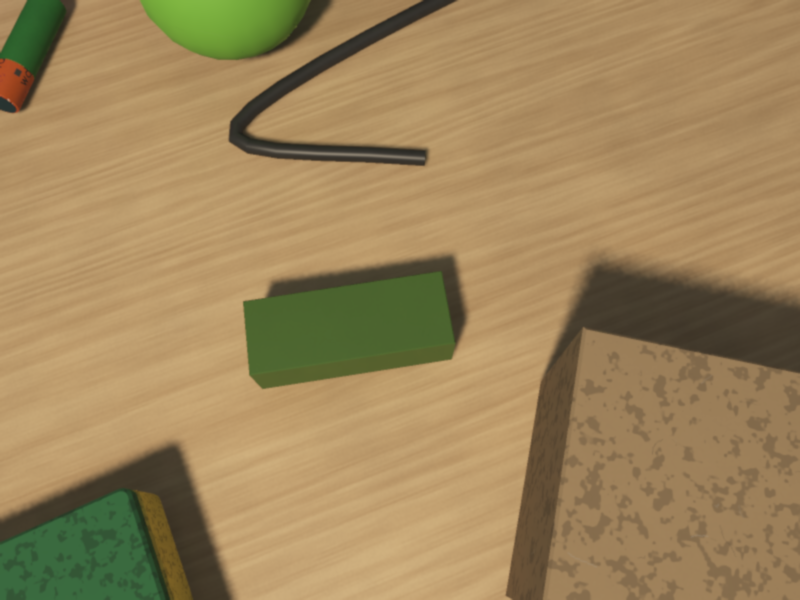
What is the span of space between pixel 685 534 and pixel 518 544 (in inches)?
2.47

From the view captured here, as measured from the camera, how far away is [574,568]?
162 millimetres

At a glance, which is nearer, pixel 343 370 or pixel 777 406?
pixel 777 406

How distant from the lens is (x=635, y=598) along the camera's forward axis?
15.9cm

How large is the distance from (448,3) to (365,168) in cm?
8.3

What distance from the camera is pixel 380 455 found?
0.236 m

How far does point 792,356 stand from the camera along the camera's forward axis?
0.244 m

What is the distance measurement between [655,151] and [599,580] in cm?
17.3

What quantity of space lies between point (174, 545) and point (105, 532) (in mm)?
28

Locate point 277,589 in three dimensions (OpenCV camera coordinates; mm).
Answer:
(-39, 91, 222)

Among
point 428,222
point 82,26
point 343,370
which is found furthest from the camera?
point 82,26

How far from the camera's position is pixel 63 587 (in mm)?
198

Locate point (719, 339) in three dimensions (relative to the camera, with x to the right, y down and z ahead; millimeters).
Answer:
(112, 14, 247)

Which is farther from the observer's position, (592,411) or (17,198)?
(17,198)

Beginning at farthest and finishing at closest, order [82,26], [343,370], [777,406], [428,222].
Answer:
[82,26] > [428,222] > [343,370] > [777,406]

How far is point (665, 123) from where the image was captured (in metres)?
0.276

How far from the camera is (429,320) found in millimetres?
228

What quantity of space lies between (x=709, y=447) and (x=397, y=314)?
10.1 cm

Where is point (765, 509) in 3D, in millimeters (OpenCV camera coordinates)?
(86, 49, 165)

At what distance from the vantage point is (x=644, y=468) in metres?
0.169

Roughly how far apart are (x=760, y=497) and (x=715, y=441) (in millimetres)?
16

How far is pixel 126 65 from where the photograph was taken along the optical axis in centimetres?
28.9
